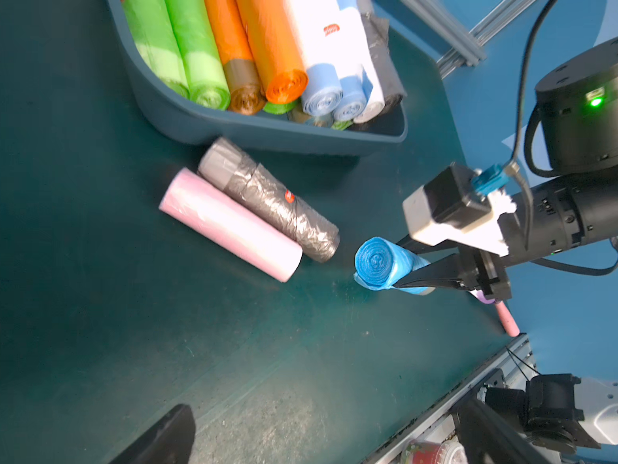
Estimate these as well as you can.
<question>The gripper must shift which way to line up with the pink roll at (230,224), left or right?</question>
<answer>left</answer>
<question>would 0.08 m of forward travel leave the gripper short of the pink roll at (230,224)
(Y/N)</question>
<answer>Y.</answer>
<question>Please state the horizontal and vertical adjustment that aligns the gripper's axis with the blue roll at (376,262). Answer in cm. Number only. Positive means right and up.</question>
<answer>5.1, -3.6</answer>
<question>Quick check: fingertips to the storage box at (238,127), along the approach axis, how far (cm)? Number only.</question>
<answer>19.2</answer>
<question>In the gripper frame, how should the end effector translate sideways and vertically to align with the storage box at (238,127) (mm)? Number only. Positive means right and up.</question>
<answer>-76, 77</answer>
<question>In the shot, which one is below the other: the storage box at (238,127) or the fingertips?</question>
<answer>The fingertips.</answer>
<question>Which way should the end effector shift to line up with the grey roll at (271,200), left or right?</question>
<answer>left</answer>
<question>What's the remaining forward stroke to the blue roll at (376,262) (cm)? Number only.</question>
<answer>17.0</answer>
